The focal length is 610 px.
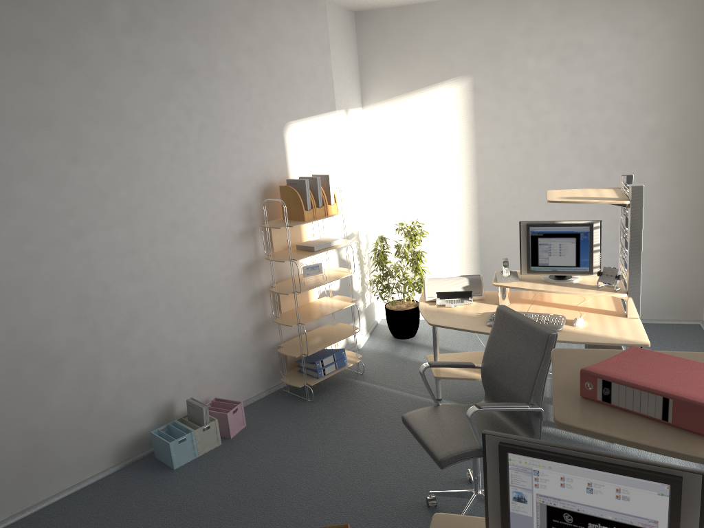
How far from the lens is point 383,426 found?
4241mm

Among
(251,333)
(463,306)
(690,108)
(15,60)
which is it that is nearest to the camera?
(15,60)

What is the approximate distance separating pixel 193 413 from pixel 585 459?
3.21 metres

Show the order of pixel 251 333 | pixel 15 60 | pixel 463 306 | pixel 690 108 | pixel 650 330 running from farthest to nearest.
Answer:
pixel 650 330
pixel 690 108
pixel 251 333
pixel 463 306
pixel 15 60

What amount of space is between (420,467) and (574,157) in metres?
3.16

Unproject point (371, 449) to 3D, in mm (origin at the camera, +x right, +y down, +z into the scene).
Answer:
(128, 1211, 3969)

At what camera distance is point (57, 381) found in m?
3.69

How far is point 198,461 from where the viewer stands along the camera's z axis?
4.02 metres

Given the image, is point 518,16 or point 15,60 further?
point 518,16

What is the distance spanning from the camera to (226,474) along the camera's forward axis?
385 centimetres

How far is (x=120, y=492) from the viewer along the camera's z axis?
148 inches

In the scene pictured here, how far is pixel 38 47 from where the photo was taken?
11.2ft

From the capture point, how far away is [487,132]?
557 centimetres

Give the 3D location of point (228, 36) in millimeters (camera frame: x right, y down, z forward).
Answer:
(-866, -1594, 4276)

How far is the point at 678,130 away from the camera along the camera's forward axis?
5117 mm

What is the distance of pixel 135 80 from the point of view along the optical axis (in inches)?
151

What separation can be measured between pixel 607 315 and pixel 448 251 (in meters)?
2.23

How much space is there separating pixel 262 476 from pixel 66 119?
96.3 inches

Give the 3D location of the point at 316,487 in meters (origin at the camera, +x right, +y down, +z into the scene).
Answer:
(-0.21, 1.33, 3.64)

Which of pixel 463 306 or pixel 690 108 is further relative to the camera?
pixel 690 108

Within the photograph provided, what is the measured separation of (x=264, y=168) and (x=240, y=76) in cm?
68

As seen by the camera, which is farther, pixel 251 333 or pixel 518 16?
pixel 518 16

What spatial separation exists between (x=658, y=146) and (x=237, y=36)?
3.59m
